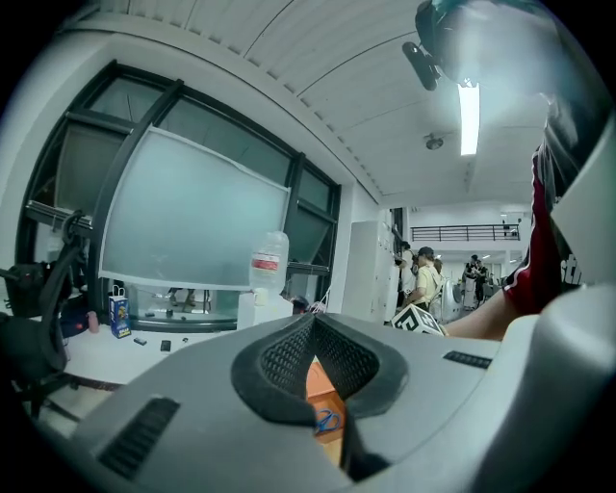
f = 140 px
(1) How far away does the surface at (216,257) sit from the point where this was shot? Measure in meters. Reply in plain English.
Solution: The range from the camera to the surface at (216,257) is 1.194 meters.
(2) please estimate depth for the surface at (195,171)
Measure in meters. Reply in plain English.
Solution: Seen from the camera, the surface at (195,171) lies at a depth of 1.012 meters.
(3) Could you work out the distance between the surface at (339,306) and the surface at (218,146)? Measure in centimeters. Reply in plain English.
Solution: A straight line from the surface at (339,306) to the surface at (218,146) would be 247.5 centimeters long.
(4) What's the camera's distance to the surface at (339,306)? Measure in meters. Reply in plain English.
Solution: Relative to the camera, the surface at (339,306) sits at a depth of 2.003 meters.
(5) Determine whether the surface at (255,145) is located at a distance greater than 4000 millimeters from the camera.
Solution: No
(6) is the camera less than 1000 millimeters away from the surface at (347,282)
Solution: No
